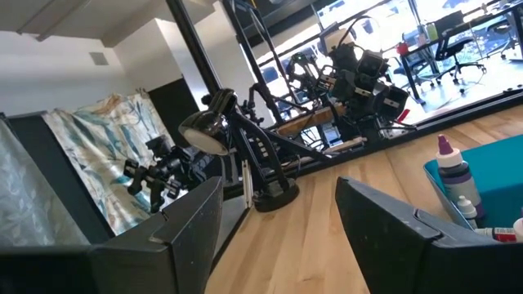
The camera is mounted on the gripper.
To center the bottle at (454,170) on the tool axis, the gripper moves 23.6 cm right and 9.1 cm down.
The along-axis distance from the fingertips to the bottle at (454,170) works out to 20.9 cm.
